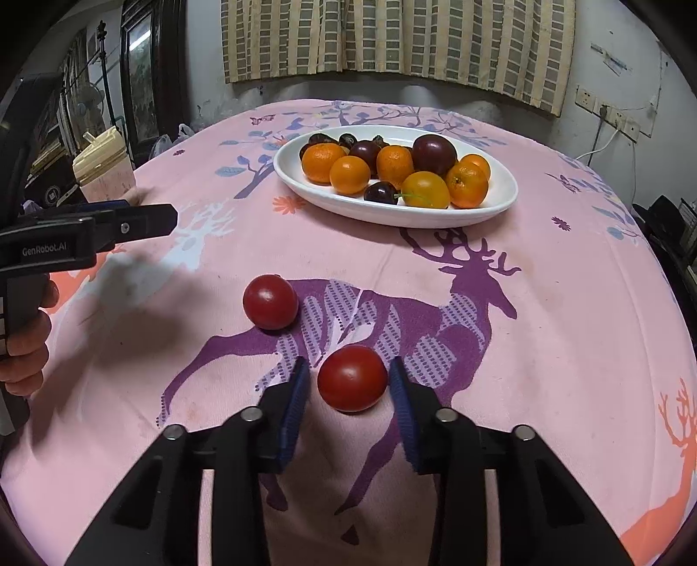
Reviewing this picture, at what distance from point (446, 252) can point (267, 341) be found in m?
0.14

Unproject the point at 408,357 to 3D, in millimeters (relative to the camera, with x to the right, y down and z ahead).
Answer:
(30, 32, 135)

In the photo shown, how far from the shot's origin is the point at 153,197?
0.27m

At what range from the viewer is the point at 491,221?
0.22m

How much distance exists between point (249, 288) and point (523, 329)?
16.8 centimetres

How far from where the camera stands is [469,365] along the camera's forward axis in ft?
0.43

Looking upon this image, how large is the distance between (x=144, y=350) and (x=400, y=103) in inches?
43.96

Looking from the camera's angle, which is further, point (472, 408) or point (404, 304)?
point (404, 304)

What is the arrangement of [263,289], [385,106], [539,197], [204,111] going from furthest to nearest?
[204,111]
[385,106]
[539,197]
[263,289]

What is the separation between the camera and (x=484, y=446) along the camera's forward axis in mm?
67

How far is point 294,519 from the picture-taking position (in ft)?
0.28

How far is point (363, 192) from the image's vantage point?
0.23 meters

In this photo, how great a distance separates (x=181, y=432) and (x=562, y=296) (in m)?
0.24

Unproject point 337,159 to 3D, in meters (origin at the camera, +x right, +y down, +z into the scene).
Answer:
(-0.012, -0.129, 0.228)

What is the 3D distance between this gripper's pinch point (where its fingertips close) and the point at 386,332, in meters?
0.03

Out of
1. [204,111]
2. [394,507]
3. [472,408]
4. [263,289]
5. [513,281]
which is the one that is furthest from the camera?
[204,111]

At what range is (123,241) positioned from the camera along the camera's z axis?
3.91 inches

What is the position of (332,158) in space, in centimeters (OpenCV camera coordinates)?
(-1.7, -12.9, 22.7)

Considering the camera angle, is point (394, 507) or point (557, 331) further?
point (557, 331)

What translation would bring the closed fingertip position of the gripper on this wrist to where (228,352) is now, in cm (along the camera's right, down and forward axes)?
(-7.0, -0.4, 1.1)

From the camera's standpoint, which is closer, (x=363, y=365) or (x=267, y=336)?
(x=363, y=365)

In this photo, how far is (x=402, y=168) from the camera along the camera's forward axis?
21.2cm

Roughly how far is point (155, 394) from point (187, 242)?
14.1 cm

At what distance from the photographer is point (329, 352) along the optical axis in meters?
0.14

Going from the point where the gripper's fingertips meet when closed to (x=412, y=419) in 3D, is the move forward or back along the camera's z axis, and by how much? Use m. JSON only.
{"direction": "back", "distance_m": 0.048}

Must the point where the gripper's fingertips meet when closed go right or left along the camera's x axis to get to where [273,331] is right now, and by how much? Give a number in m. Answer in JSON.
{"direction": "left", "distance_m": 0.046}

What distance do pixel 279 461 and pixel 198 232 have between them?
21.8cm
